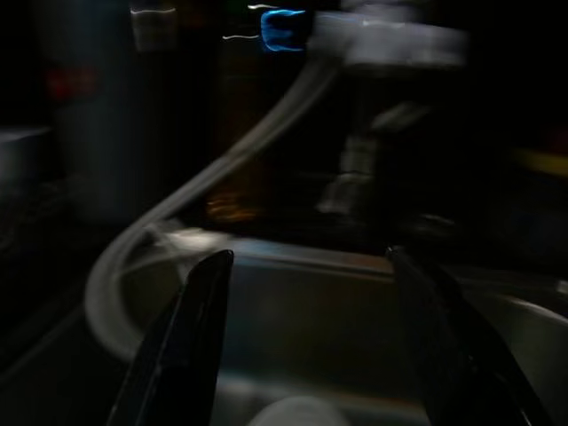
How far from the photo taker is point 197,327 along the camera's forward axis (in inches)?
2.80

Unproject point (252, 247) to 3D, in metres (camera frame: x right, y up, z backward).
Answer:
(-0.038, -0.050, -0.440)

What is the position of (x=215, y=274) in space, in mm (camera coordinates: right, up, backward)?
(-16, -16, -86)

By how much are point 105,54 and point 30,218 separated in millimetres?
215

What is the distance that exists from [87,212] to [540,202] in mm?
524

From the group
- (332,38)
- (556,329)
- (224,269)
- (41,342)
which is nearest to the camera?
(224,269)

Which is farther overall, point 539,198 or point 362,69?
point 539,198

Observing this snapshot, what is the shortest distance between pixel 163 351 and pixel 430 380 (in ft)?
0.18

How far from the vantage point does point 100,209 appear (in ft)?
1.35

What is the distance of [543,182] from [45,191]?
24.38 inches

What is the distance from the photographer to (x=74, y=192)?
0.42 metres

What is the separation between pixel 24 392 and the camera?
0.866ft

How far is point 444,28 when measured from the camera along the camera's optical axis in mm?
243

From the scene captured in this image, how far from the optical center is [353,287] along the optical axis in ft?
1.38

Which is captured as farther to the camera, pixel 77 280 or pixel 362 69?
pixel 77 280

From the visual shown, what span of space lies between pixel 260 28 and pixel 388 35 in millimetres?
215

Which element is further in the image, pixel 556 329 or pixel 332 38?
pixel 556 329

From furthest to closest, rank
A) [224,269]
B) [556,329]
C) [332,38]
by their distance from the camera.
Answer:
[556,329]
[332,38]
[224,269]

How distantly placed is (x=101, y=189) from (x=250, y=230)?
0.18 meters

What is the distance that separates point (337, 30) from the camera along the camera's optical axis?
0.23 meters

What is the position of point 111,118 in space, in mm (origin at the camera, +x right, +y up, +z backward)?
(-181, 92, -376)

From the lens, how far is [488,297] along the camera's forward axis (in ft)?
1.31

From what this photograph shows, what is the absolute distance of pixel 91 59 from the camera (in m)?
0.35
